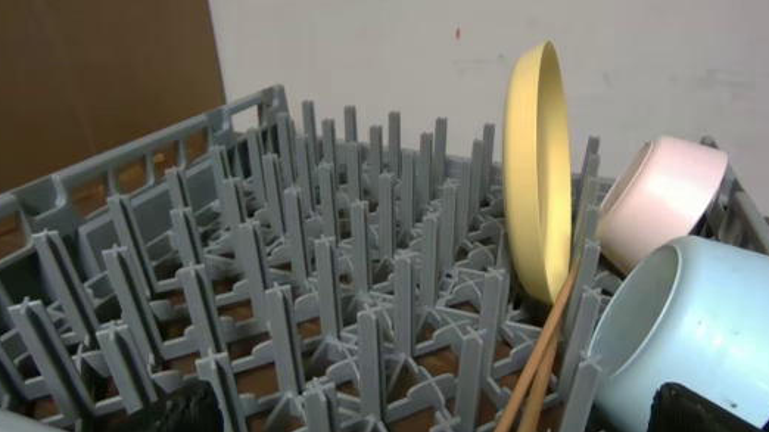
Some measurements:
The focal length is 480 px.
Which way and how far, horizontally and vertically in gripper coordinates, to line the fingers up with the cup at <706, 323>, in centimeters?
11.3 centimetres to the right, then 4.3 centimetres down
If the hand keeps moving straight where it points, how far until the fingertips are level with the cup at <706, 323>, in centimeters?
8.9 centimetres
